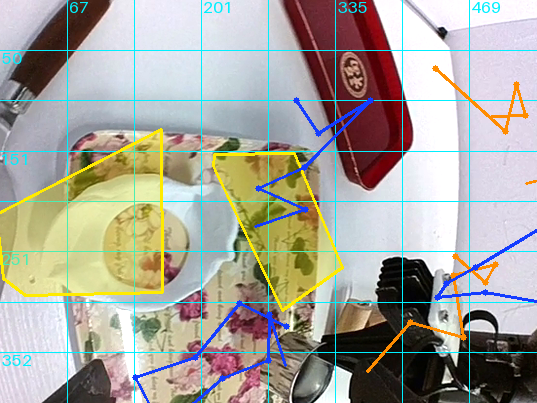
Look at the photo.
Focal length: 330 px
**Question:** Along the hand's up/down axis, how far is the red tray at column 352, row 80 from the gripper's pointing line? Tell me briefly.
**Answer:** Jog 74 millimeters up.

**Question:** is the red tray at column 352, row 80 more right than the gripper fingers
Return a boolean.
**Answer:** True

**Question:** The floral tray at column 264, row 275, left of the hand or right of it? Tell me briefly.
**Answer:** Pretty sure it's right.

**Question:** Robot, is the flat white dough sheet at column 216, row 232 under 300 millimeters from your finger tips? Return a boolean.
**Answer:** True

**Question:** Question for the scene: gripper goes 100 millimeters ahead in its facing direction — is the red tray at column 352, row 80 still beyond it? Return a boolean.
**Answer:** True

